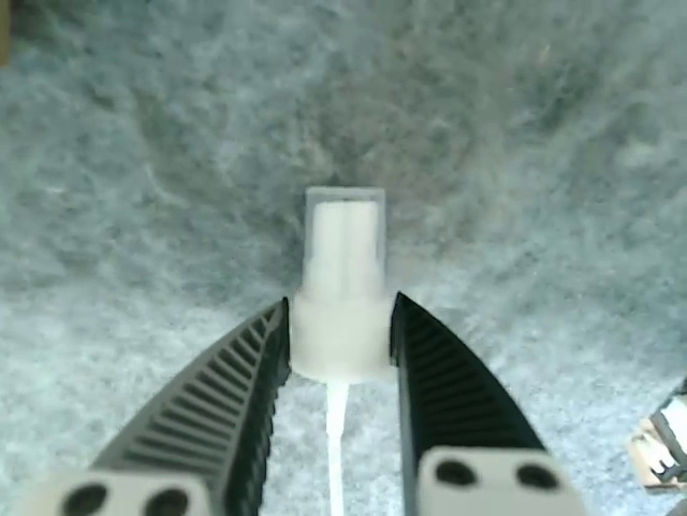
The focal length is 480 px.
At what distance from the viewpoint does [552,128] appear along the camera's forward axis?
0.413ft

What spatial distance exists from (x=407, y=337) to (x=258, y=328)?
1.44 inches

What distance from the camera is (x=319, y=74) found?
103 mm

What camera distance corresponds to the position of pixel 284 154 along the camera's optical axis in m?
0.109

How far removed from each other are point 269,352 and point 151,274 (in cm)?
3.3

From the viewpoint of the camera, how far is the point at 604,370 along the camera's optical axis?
18.7cm

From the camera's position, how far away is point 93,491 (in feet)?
0.237

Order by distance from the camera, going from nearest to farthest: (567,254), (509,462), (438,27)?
(509,462), (438,27), (567,254)

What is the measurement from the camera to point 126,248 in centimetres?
11.0

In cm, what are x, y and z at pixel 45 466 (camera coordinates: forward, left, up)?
(13.3, 8.2, -5.6)

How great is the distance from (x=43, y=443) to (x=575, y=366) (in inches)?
6.84

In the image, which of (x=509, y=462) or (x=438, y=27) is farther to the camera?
(x=438, y=27)

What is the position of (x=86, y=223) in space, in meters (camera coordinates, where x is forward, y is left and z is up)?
(0.104, 0.055, 0.008)

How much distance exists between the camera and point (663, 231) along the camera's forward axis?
0.518 feet

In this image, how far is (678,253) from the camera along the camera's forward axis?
6.49 inches

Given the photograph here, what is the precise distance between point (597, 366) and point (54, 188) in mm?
185

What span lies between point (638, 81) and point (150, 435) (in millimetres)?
141

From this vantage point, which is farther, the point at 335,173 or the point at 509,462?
the point at 335,173

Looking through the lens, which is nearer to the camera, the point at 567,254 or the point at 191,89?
the point at 191,89

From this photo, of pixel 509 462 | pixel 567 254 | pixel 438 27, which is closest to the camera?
pixel 509 462

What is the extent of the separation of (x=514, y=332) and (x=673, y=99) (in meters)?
0.081

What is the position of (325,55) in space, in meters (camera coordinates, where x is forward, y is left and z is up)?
(0.101, 0.003, 0.043)

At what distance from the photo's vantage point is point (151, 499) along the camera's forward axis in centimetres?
7.0
